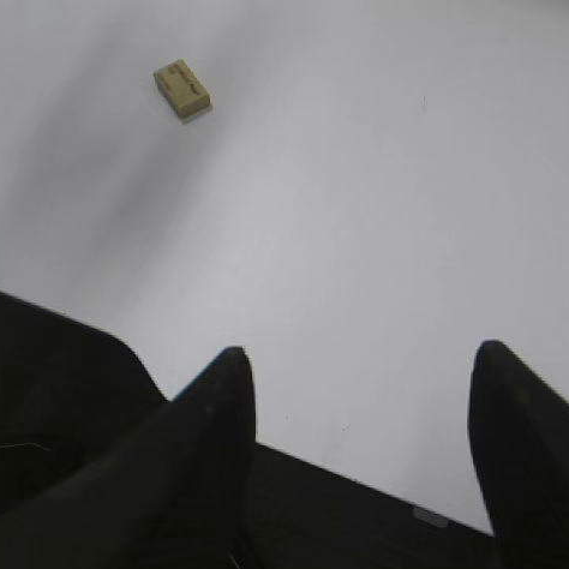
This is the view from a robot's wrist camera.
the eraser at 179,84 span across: 0.8in.
